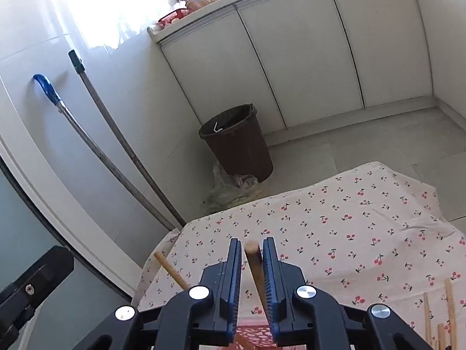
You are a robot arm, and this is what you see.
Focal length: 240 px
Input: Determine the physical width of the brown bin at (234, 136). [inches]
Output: 8.5
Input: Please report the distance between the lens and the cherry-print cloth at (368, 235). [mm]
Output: 346
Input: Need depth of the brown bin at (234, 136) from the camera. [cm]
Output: 90.2
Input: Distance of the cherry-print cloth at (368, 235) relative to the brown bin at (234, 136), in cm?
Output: 66.7
